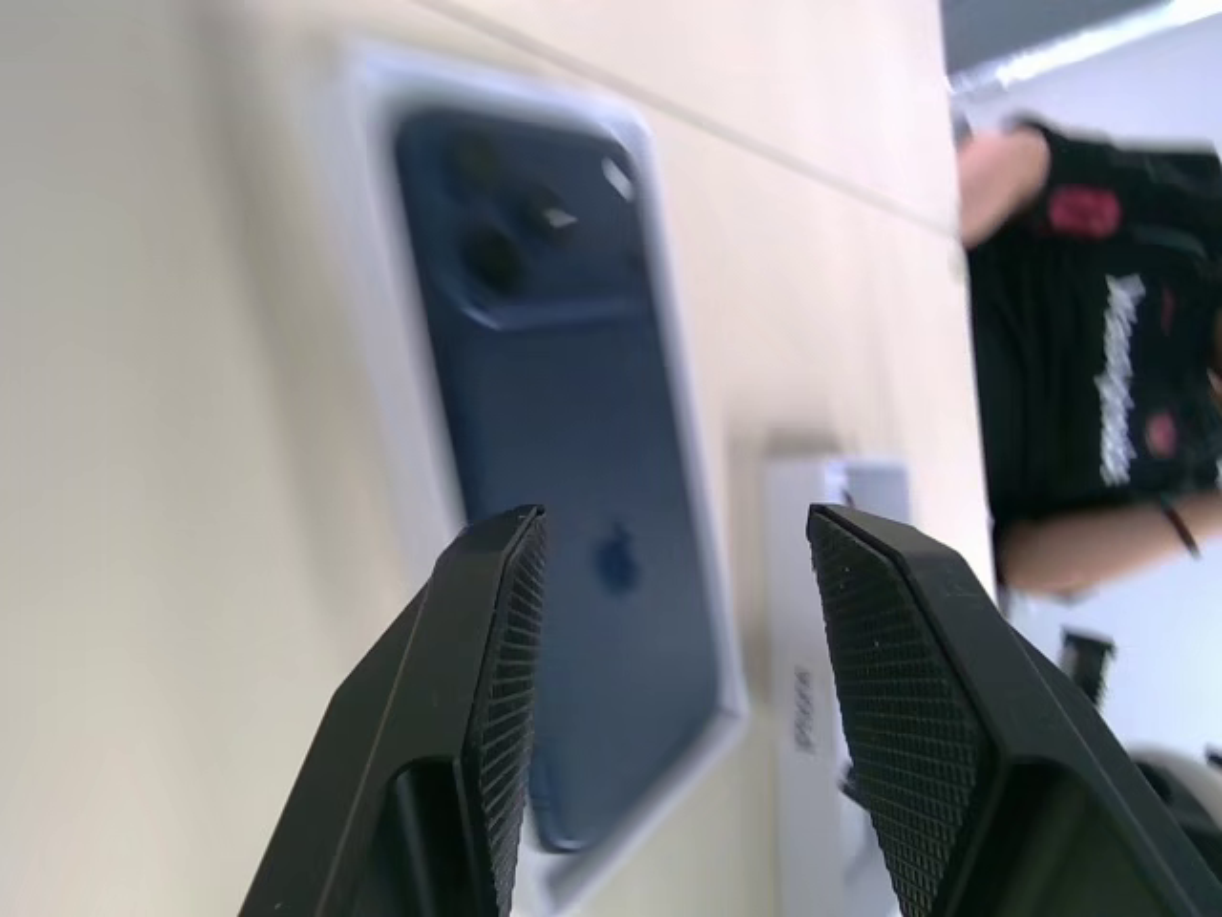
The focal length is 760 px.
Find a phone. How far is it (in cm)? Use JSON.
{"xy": [531, 253], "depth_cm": 16.9}
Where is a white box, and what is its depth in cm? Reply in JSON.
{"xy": [558, 887], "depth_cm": 16.3}
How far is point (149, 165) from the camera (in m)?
0.120
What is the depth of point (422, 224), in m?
0.149
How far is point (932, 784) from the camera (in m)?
0.066
